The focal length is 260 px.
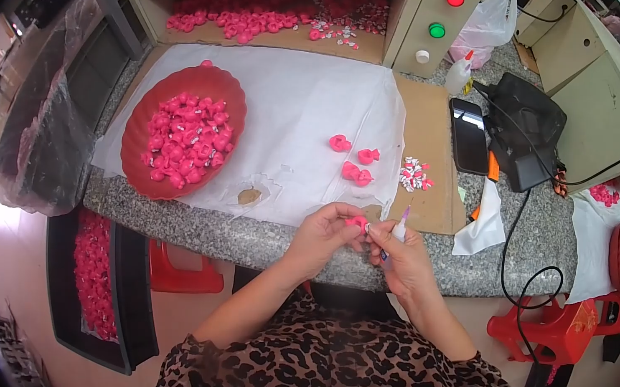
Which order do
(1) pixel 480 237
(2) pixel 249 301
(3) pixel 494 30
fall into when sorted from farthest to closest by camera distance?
1. (3) pixel 494 30
2. (1) pixel 480 237
3. (2) pixel 249 301

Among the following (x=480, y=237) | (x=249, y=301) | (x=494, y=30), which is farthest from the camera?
(x=494, y=30)

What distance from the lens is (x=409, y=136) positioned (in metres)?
0.42

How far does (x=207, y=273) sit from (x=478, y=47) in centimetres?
124.6

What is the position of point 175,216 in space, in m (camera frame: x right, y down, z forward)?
(-0.231, 0.039, 0.394)

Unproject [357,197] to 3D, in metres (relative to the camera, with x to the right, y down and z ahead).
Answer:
(0.070, 0.006, 0.379)

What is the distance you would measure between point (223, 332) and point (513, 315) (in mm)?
1271

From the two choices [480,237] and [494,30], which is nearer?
[480,237]

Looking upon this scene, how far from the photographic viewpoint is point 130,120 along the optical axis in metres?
0.40

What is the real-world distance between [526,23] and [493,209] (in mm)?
685

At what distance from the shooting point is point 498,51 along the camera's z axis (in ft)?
1.67

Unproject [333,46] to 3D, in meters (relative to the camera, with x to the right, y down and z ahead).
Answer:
(0.037, -0.297, 0.458)

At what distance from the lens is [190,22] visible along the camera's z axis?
0.47 metres

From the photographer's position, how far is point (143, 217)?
396mm

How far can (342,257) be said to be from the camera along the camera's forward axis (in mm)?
377

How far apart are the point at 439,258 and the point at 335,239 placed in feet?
0.61

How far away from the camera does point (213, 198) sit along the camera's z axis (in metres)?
0.39

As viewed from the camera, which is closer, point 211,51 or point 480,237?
point 480,237

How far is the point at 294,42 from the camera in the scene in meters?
0.47

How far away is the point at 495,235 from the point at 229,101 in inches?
21.99

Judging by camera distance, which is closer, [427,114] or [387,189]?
[387,189]

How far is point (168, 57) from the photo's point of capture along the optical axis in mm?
474

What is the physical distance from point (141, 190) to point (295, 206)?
271 mm
